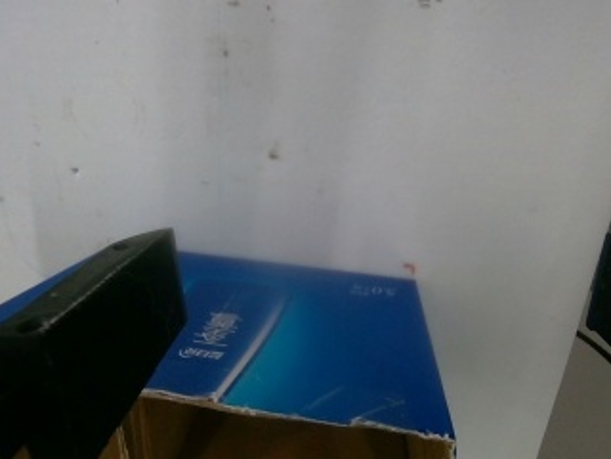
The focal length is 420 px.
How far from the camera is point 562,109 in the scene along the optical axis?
0.271 meters

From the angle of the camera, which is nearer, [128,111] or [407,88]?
[407,88]

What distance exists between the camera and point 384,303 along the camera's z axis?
28.0cm

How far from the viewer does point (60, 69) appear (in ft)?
1.017

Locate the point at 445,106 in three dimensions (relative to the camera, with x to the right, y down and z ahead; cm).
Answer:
(9.8, -8.6, 28.1)

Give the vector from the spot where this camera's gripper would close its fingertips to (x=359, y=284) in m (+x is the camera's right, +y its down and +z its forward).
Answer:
(0.021, 0.033, 0.194)

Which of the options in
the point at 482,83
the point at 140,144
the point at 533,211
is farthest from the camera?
the point at 140,144

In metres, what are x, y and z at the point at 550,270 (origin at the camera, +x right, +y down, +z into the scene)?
(0.192, 0.032, 0.307)

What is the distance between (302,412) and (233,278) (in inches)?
5.41

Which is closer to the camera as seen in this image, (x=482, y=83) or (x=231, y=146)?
(x=482, y=83)

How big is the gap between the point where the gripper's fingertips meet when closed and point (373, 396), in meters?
0.109

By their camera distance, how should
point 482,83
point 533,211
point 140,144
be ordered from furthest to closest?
point 140,144 > point 533,211 > point 482,83

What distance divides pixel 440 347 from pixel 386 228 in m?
0.115

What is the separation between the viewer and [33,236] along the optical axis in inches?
14.05

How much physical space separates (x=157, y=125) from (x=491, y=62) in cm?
24.0

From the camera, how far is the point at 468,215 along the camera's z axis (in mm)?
302

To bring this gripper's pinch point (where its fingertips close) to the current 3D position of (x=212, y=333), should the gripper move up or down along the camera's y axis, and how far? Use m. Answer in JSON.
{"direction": "down", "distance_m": 0.050}

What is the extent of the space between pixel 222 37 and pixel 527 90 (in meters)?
0.212

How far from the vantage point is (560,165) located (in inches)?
11.10

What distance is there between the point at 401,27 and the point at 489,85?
0.234 feet

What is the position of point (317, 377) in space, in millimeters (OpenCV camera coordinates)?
(7, 73, 204)

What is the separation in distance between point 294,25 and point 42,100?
19.3cm

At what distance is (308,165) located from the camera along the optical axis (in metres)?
0.307

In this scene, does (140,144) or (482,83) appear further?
(140,144)

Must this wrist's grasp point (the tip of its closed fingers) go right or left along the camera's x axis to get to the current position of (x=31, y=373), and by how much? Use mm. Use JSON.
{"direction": "left", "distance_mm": 59}

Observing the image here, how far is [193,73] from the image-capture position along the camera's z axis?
29.8cm

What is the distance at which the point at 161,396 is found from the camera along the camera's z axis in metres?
0.187
